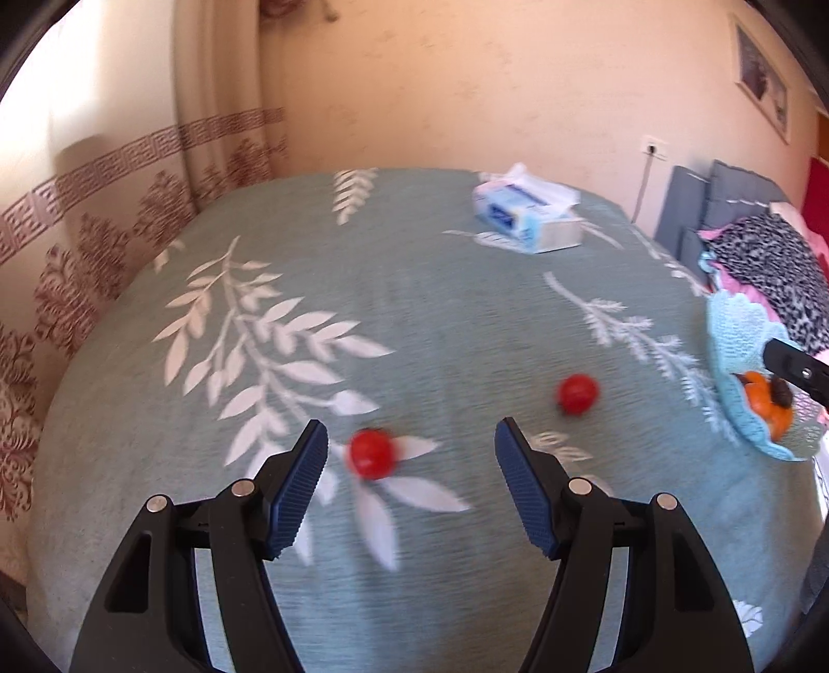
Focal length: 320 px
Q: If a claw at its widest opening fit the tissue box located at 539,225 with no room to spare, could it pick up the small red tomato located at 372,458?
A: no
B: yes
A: B
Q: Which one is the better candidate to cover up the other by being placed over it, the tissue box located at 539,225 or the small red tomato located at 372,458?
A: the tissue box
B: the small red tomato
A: A
